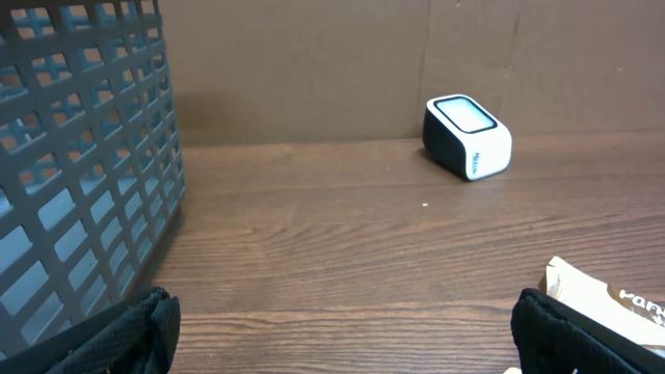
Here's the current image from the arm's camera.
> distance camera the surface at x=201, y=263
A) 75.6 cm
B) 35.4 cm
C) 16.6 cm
B) 35.4 cm
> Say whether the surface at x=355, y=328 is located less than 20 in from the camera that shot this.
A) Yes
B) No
A) Yes
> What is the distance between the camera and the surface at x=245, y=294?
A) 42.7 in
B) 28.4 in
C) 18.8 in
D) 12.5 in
D) 12.5 in
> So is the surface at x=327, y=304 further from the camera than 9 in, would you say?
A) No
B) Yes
B) Yes
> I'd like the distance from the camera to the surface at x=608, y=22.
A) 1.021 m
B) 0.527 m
B) 0.527 m
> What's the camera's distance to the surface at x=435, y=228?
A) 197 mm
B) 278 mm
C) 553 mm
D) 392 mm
D) 392 mm
